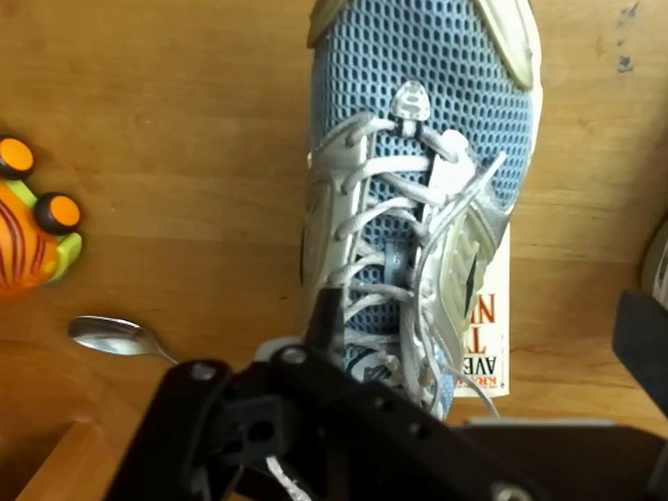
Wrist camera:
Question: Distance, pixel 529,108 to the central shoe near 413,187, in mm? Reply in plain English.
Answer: Going straight from pixel 529,108 to the central shoe near 413,187 covers 62 mm.

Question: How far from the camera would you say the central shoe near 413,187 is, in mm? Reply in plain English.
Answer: Relative to the camera, the central shoe near 413,187 sits at a depth of 188 mm.

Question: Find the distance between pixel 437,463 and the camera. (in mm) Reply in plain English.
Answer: Pixel 437,463 is at a depth of 74 mm.

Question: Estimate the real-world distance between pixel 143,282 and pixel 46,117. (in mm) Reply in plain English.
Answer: Pixel 46,117 lies at a distance from pixel 143,282 of about 128 mm.

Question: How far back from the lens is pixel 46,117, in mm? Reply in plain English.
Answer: From the lens, pixel 46,117 is about 341 mm away.

